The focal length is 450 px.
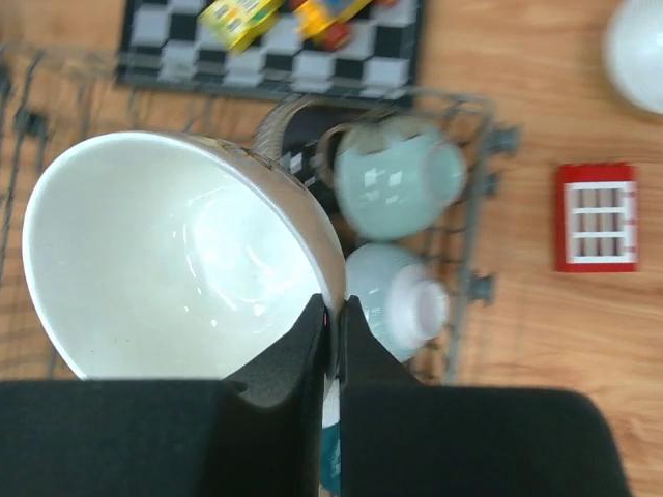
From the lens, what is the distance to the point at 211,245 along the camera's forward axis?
194mm

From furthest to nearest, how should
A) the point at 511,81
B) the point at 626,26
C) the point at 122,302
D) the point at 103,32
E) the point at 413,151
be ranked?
the point at 103,32 > the point at 511,81 > the point at 626,26 > the point at 413,151 > the point at 122,302

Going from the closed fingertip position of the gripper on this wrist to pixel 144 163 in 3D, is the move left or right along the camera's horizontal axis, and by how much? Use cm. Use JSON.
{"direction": "left", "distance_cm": 6.8}

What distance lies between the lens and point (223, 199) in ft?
0.605

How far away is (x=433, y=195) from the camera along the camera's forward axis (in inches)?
13.70

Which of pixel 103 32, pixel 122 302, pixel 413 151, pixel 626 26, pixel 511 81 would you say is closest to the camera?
pixel 122 302

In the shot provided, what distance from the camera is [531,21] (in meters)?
0.426

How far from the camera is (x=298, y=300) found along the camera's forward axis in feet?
0.611

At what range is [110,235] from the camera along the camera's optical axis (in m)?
0.176

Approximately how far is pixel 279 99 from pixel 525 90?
246mm

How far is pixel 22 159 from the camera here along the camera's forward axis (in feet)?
1.701

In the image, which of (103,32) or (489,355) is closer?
(489,355)

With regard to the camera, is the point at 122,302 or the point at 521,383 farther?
the point at 521,383

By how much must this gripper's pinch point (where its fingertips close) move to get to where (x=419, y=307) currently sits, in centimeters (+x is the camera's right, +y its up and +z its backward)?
(6.7, -2.7, -20.0)

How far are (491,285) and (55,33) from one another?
54.0 cm

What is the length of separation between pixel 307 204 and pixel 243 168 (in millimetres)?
27

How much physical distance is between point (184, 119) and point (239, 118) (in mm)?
62

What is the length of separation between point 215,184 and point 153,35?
1.240 feet

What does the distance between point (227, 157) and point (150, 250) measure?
3.00 inches

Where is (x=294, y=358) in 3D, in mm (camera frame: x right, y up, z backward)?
(-7, -22, -91)

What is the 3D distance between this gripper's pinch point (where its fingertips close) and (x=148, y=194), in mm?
86

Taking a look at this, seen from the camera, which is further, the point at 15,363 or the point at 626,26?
the point at 15,363

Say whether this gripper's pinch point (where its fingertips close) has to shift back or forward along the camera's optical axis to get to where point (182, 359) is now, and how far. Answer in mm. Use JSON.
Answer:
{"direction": "forward", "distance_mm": 40}

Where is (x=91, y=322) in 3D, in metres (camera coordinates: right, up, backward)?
(-0.093, -0.029, -0.177)

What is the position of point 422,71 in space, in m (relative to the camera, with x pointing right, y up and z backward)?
(0.092, 0.178, -0.444)

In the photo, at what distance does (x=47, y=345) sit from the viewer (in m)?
0.511

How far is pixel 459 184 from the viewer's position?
0.359 m
